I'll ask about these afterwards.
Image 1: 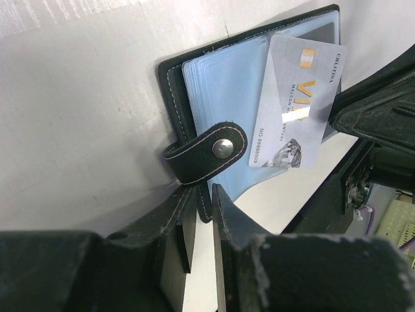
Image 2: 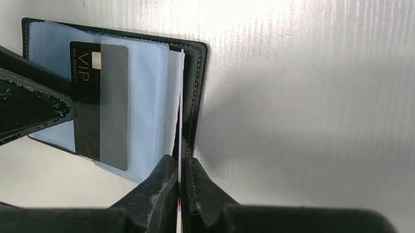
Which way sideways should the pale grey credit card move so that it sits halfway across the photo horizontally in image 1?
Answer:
left
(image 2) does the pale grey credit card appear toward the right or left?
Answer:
left
